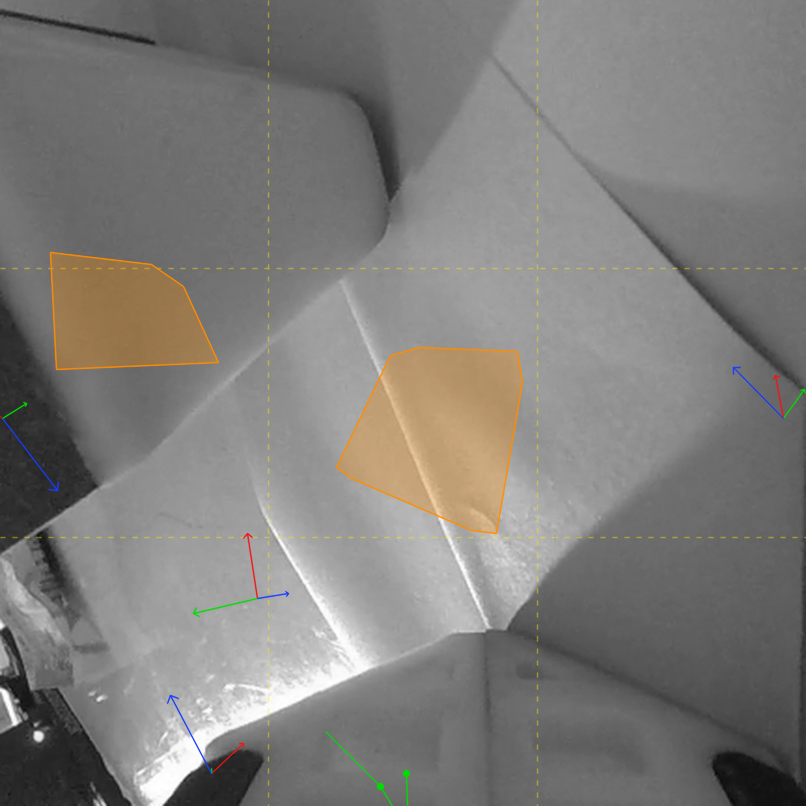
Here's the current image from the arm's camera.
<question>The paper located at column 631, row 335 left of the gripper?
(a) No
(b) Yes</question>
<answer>(a) No</answer>
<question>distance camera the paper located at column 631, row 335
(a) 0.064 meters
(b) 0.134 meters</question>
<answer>(a) 0.064 meters</answer>
